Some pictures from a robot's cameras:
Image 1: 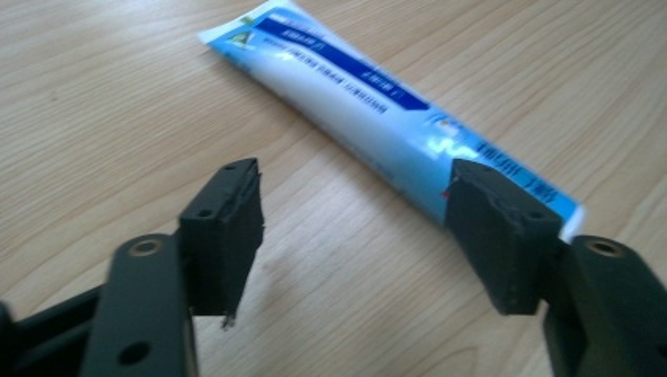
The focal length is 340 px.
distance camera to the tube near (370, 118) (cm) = 14.1
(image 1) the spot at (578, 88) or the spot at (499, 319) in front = spot at (499, 319)
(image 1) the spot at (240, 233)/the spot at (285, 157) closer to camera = spot at (240, 233)
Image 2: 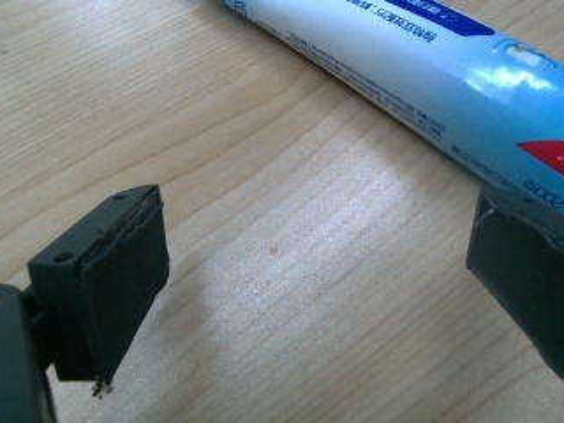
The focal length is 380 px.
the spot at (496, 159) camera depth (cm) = 10.8
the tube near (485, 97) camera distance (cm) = 10.5
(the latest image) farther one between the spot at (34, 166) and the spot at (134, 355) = spot at (34, 166)
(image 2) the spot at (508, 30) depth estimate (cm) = 15.7
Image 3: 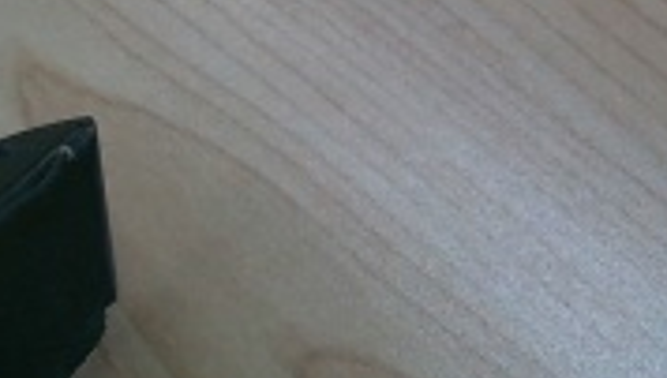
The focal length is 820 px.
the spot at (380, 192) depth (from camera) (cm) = 10.9
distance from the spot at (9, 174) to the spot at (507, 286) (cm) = 5.9
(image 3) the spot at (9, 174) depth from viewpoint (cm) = 7.5
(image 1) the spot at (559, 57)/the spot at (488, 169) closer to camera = spot at (488, 169)
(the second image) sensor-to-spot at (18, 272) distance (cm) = 11.8
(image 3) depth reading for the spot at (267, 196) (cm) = 11.0
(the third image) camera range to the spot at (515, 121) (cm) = 11.1
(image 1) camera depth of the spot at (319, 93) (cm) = 15.0
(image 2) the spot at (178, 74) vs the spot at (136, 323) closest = spot at (136, 323)
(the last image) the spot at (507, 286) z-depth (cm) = 10.4
